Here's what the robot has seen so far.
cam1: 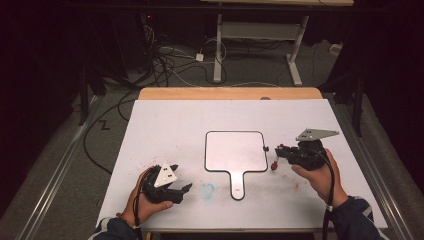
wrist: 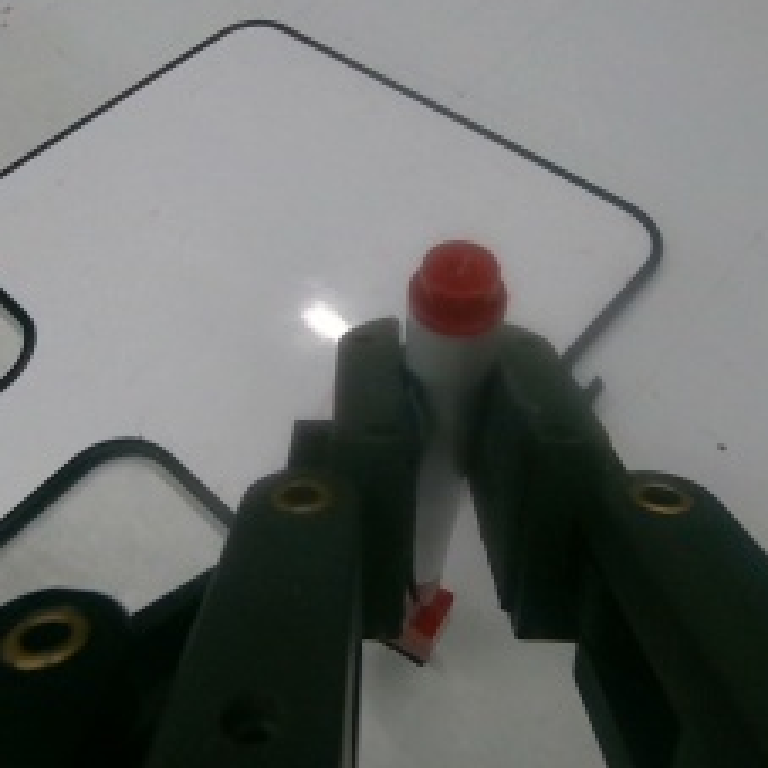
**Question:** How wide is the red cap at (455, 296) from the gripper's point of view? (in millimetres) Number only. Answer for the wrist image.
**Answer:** 11

